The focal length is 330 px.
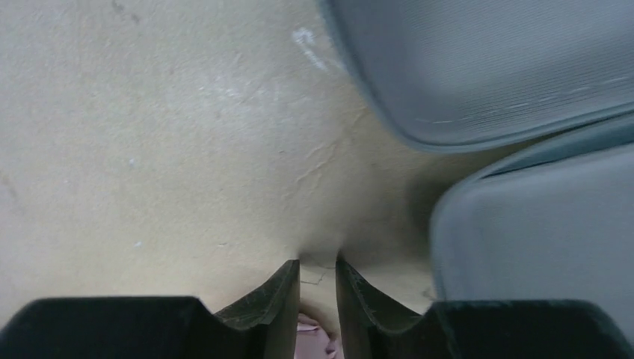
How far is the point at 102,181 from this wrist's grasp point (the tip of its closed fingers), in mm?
107

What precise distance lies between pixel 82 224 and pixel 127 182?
0.055 m

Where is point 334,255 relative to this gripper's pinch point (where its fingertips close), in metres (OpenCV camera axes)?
(0.008, -0.004, 0.000)

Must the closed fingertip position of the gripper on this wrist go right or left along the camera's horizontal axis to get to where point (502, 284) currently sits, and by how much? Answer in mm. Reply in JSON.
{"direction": "right", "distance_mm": 70}

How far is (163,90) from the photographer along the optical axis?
113mm

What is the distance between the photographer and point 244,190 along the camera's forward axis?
134mm

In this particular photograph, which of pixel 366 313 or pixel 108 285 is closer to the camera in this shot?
pixel 366 313

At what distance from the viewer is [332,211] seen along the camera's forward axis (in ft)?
0.428

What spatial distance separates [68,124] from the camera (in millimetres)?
133

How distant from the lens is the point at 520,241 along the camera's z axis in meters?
0.113

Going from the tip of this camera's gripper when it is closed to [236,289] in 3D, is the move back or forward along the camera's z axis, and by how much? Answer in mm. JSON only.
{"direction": "forward", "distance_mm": 35}

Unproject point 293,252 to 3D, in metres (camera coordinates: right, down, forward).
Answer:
(-0.014, 0.032, 0.151)

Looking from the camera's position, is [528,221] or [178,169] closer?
[528,221]

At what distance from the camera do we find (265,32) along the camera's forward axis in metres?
0.094

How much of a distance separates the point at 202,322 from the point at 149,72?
10.0 cm

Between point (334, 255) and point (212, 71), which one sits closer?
point (212, 71)

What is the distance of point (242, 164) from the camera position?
126mm

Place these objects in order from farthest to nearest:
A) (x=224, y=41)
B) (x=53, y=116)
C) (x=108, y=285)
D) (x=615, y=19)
(x=108, y=285) → (x=53, y=116) → (x=224, y=41) → (x=615, y=19)

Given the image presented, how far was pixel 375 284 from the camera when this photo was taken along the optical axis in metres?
0.152

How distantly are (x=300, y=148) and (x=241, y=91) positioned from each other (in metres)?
0.028

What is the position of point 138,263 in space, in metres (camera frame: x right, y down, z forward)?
(-0.107, 0.047, 0.188)

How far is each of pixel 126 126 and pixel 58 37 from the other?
0.035m

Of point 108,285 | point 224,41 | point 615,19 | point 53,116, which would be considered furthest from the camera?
point 108,285

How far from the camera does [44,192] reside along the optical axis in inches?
6.50

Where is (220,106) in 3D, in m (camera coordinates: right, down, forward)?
(-0.035, -0.027, 0.112)

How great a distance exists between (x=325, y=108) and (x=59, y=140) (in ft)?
0.397

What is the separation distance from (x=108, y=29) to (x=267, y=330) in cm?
10.6
